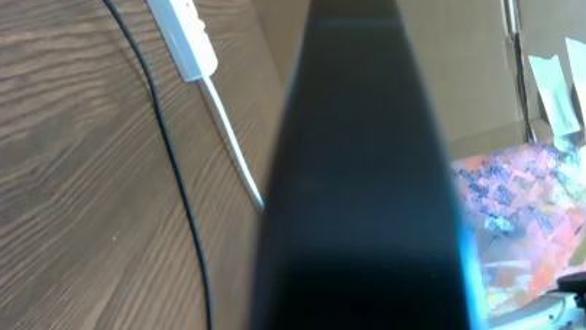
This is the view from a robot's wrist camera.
**Question:** Is the spot at 536,162 nearer the camera than the spot at 75,293 is? (yes/no)
**Answer:** No.

**Question:** depth of the spot at 460,155 relative to the spot at 34,285, how much more
**Answer:** 0.661 metres.

**Question:** Relative to the camera, is the spot at 22,310 nearer than the spot at 81,242? (yes/no)
**Answer:** Yes.

**Question:** The spot at 442,87: less than 0.6 metres from camera? (yes/no)
**Answer:** No.

**Question:** Can you estimate how far the spot at 22,310 is from the spot at 81,242?
**Answer:** 0.062 metres.

**Question:** How far is the spot at 460,155 from the spot at 34,285?
**Answer:** 0.826 metres.

